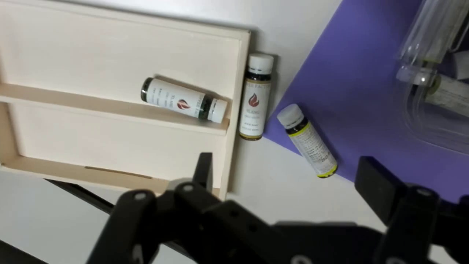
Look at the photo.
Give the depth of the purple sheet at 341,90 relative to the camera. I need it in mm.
About 246 millimetres.

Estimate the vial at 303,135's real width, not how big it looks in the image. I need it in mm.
Probably around 23 millimetres.

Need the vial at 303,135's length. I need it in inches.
It's about 3 inches long.

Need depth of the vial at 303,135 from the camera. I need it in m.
That's 0.24 metres.

